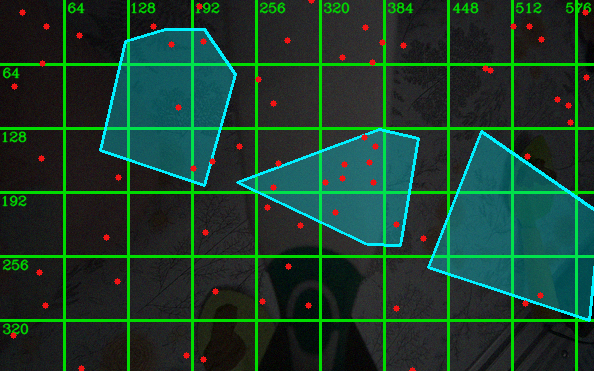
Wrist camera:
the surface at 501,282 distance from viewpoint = 27.5 centimeters
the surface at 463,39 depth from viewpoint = 29.5 centimeters
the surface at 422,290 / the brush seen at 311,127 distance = 28.9 centimeters
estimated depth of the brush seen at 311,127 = 4.5 centimeters
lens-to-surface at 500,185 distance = 28.6 centimeters
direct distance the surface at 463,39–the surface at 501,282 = 29.9 centimeters
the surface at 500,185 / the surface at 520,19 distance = 22.6 centimeters
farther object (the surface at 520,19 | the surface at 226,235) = the surface at 520,19
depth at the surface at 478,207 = 28.0 centimeters
